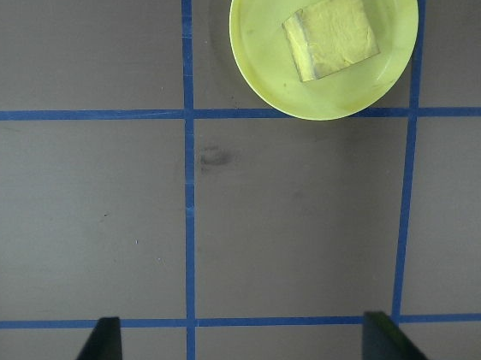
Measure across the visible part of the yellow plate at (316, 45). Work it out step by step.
True size ≈ 18.0 cm
Edge pixels: (231, 45), (413, 45)
Size in pixels = 413 - 231 = 182 px
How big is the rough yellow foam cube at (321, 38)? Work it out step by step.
True size ≈ 7.5 cm
Edge pixels: (291, 50), (367, 20)
Size in pixels = √((367 - 291)² + (50 - 20)²) = 82 px
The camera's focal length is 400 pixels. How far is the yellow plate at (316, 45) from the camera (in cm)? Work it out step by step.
Distance = focal length · true size / size in pixels = 400 · 18.0 / 182 = 39.6 cm
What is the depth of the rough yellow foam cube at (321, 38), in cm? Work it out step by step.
Distance = focal length · true size / size in pixels = 400 · 7.5 / 82 = 36.6 cm
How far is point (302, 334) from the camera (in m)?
0.461
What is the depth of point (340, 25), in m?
0.339
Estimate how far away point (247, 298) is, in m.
0.452
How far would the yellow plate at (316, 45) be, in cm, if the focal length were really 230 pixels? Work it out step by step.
Distance = focal length · true size / size in pixels = 230 · 18.0 / 182 = 22.7 cm
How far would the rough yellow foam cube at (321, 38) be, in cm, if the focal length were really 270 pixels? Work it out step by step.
Distance = focal length · true size / size in pixels = 270 · 7.5 / 82 = 24.7 cm
